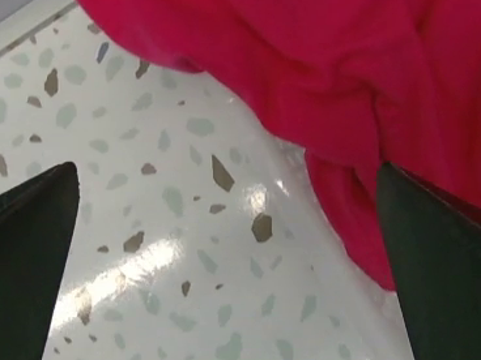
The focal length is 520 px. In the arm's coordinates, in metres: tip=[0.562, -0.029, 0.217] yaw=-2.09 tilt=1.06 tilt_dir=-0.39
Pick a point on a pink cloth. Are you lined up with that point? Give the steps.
Pink cloth: pixel (390, 11)
Going straight down, the gripper lands at: (297, 192)
Offset right in the picture ≈ 0.055 m
Offset up in the picture ≈ 0.077 m
Picture right, in the arm's axes = (cos(yaw), sin(yaw)) = (cos(-2.09), sin(-2.09)) = (-0.496, -0.868)
Picture up, in the arm's axes = (-sin(yaw), cos(yaw)) = (0.868, -0.496)
Move = offset right · picture right + offset up · picture up = 0.055 · (-0.496, -0.868) + 0.077 · (0.868, -0.496) = (0.040, -0.086) m
New position = tip + move = (0.562, -0.029) + (0.040, -0.086) = (0.602, -0.115) m
Length of the move = √(0.040² + (-0.086)²) = 0.095 m
Lined up (within 0.02 m)? 0.095 ≥ 0.02, so no
